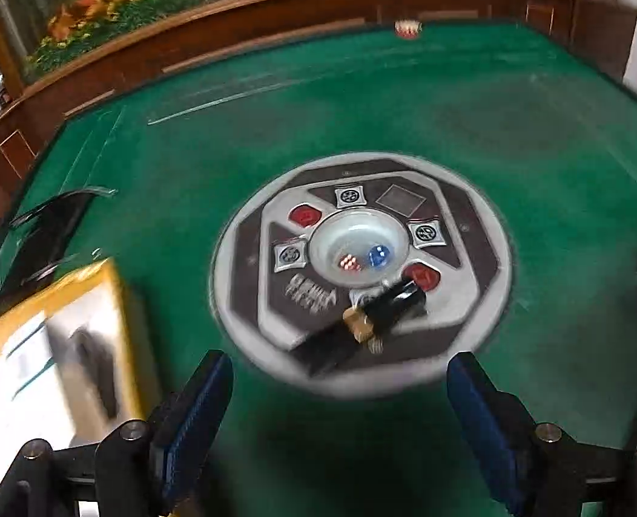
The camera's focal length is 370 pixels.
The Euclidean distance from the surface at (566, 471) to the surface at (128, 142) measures 45.4 cm.
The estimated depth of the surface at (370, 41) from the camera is 44.2 cm.
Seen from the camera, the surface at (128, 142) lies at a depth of 37.4 cm.
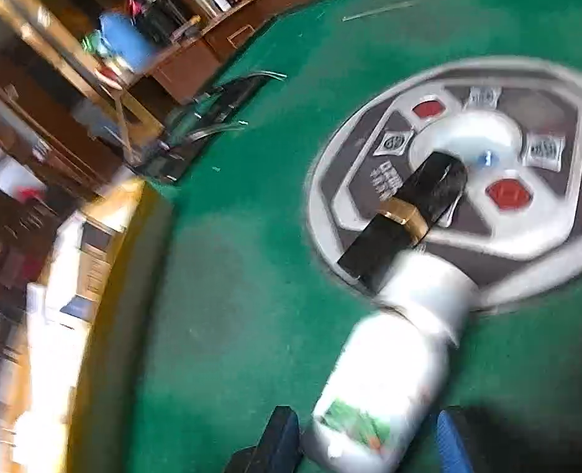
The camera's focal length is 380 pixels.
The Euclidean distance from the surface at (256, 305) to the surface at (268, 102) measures 23.1 cm.
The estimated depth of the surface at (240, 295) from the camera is 21.6 cm.
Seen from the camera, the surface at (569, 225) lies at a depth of 12.5 cm.
